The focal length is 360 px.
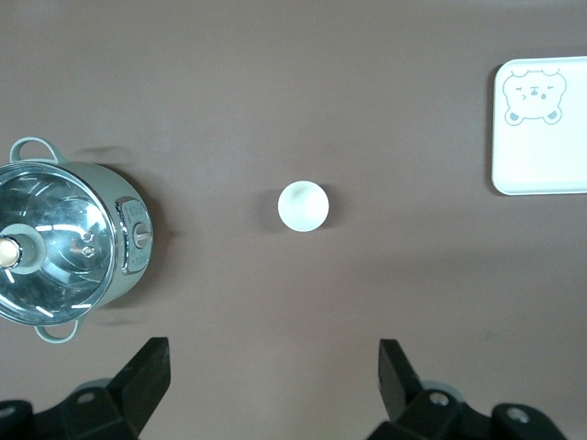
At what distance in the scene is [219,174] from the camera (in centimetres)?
62.4

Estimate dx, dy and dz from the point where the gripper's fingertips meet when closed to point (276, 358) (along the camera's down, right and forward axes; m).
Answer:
(0.188, -0.026, 0.492)

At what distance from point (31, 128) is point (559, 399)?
1.069 metres

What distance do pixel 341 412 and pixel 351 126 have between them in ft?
1.717

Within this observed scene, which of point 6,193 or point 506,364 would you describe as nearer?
point 6,193

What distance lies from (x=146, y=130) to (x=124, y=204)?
15.7cm

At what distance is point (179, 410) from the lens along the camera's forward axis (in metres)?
0.677

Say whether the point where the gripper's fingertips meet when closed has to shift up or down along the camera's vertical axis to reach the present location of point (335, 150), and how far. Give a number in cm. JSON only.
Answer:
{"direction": "up", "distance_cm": 18.8}

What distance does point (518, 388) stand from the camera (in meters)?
0.644

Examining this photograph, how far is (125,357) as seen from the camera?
0.669 meters

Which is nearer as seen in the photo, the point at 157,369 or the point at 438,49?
the point at 157,369

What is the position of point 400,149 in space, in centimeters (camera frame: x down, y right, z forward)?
(-12.7, 17.8, 60.7)

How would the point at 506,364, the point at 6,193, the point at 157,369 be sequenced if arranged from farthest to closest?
the point at 506,364 > the point at 6,193 > the point at 157,369

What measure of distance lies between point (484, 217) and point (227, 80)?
50.4 cm

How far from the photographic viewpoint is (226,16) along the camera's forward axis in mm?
594

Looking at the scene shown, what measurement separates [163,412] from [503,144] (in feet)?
2.579

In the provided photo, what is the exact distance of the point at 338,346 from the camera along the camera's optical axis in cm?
64.9

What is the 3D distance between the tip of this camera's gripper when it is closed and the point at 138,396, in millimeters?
61

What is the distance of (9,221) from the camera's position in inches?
21.27

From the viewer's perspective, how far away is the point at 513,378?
0.642 meters

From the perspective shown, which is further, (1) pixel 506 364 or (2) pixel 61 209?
(1) pixel 506 364

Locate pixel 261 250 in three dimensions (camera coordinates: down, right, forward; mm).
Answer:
(48, -62, 636)

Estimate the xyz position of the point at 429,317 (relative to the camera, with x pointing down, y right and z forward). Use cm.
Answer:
(16.8, 23.9, 63.6)

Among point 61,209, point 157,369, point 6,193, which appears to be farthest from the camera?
point 61,209

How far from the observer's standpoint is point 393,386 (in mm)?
127

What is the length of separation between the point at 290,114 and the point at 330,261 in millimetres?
266

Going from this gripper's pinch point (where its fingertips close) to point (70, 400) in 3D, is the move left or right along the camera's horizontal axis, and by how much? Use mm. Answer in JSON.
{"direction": "left", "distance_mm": 57}
